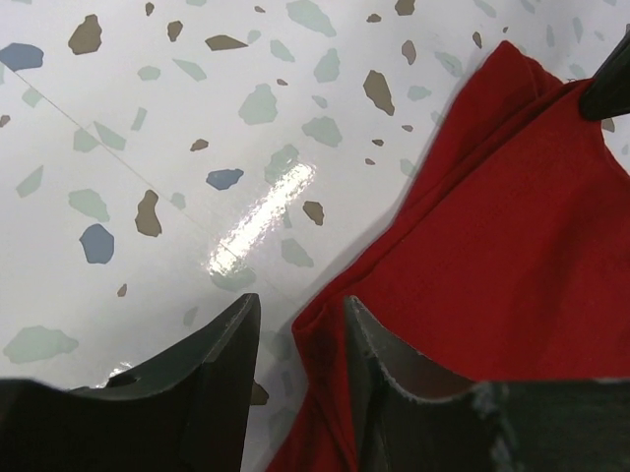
d(point x=265, y=424, point x=486, y=207) (cm):
14.2
point x=188, y=440 camera range (cm):
6.5
distant one of point x=265, y=424, point x=405, y=76:
point x=405, y=76
camera depth of point x=528, y=115 (cm):
19.8
camera range to point x=336, y=210 (cm):
18.0
